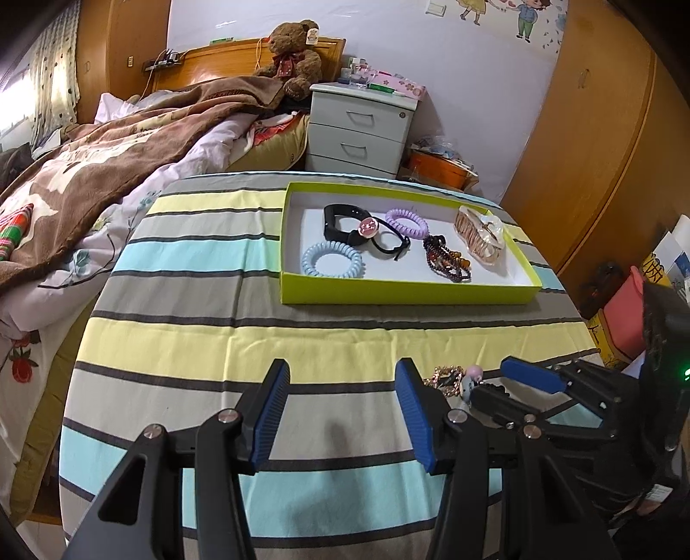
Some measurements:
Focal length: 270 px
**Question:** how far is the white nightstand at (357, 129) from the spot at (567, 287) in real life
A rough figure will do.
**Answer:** 37 in

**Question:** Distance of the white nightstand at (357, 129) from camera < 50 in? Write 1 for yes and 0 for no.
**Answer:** 1

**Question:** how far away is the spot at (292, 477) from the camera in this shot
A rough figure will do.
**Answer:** 5 in

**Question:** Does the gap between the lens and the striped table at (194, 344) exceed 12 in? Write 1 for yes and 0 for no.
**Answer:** 0

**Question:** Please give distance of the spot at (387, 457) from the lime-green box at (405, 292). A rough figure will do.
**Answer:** 5 in

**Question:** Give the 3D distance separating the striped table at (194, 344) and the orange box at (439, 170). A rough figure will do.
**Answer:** 49 in

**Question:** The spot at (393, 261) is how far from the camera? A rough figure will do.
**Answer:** 10 in

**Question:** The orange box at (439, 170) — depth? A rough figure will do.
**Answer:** 43 in

